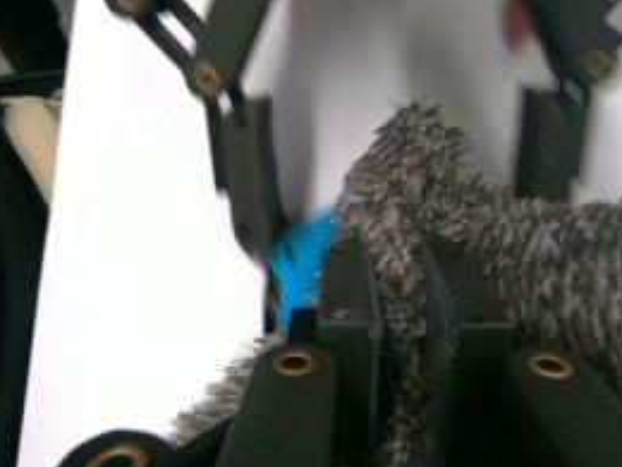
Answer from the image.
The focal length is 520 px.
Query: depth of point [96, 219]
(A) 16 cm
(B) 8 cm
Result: A
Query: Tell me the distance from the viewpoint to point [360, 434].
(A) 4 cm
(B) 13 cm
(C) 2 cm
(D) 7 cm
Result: D
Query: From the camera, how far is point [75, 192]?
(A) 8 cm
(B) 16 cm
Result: B
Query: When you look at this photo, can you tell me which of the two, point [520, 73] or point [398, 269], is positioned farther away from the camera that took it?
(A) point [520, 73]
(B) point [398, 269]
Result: A
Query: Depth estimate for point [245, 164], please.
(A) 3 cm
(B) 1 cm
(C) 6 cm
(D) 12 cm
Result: D
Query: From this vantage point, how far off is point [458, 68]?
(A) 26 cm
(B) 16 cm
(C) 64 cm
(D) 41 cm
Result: B
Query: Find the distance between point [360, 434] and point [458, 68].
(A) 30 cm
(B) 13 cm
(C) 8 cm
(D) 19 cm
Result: B
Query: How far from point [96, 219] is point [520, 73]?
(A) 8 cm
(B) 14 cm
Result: B
